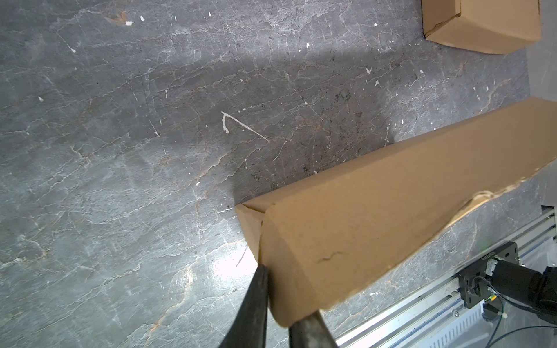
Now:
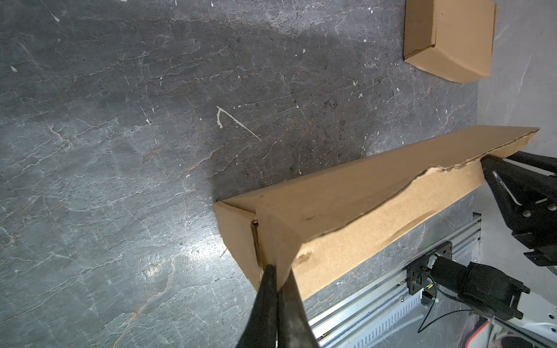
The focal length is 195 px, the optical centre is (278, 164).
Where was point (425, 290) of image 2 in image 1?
[486, 302]
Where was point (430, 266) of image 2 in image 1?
[489, 273]
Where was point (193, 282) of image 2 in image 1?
[211, 293]
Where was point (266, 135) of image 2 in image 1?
[275, 136]
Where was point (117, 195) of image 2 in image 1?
[132, 206]
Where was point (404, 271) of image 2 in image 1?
[455, 279]
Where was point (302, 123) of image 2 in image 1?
[313, 120]
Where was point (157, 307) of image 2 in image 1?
[176, 319]
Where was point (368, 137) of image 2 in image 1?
[391, 128]
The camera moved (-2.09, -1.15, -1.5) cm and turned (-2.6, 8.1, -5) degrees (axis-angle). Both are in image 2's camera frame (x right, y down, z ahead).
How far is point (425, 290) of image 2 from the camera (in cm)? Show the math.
In image 1: (486, 302)
Lens distortion: small, but non-square pixels can throw off triangulation
Estimated depth: about 50.9 cm
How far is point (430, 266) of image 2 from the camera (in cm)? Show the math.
In image 1: (489, 273)
Lens distortion: small, but non-square pixels can throw off triangulation
Estimated depth: about 48.7 cm
